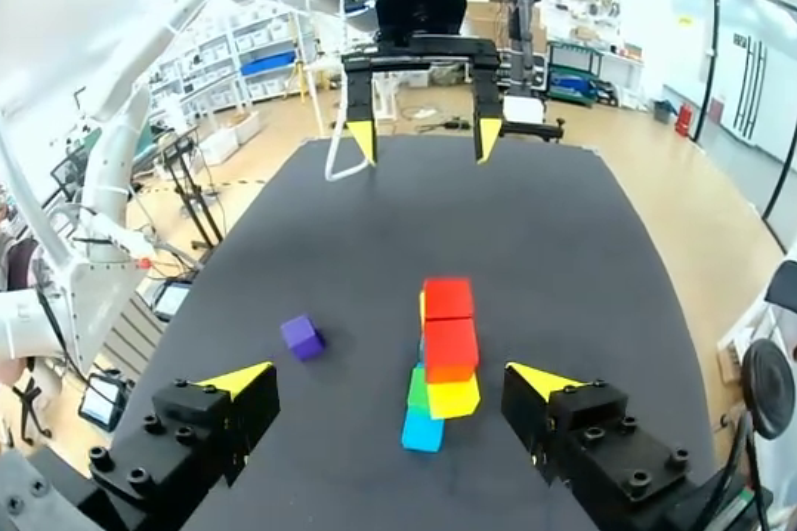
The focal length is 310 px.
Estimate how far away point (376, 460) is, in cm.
22.4
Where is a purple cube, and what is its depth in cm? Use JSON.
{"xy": [300, 336], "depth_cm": 28.5}
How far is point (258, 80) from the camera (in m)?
3.691
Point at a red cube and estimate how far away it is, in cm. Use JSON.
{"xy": [448, 299], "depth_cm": 19.5}
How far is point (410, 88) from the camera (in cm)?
352.6
